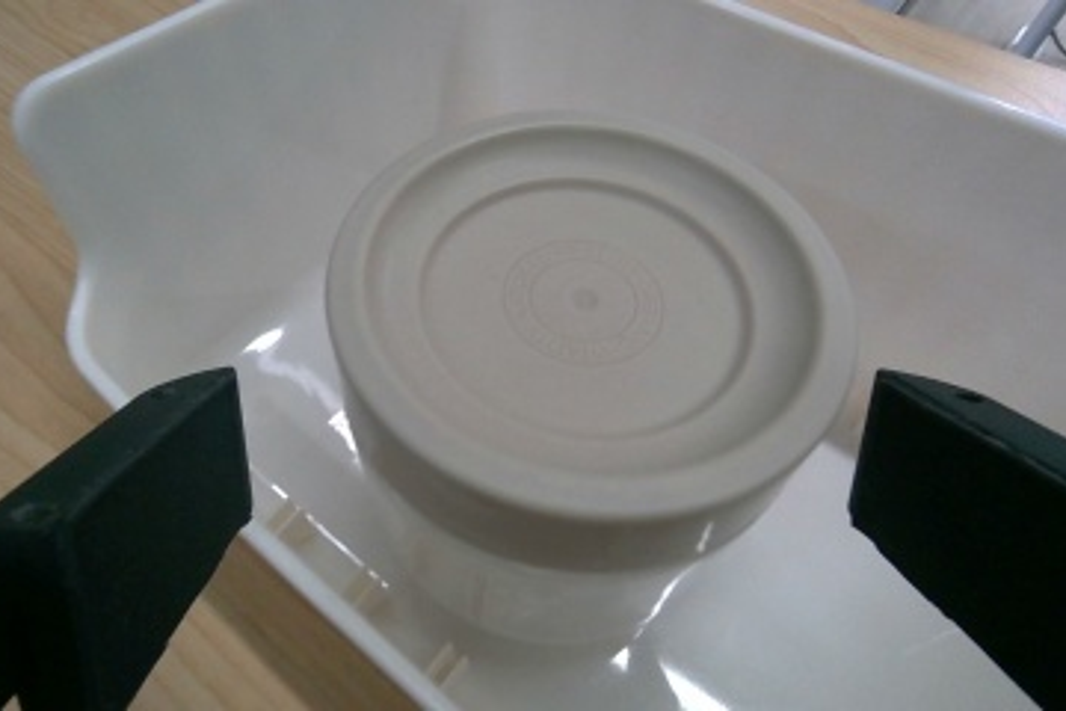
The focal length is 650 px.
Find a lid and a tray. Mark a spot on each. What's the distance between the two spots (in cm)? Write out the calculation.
Lid: at (590, 306), depth ≈ 9.7 cm
Tray: at (211, 134), depth ≈ 15.2 cm
Gap across the image ≈ 9.3 cm
Depth gap = 15.2 − 9.7 = 5.5 cm
Straight-line distance = √(gap across the image² + depth gap²) = √(9.3² + 5.5²) = 10.8 cm
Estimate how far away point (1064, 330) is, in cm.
13.9
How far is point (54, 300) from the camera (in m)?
0.208
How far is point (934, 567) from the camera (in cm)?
7.9
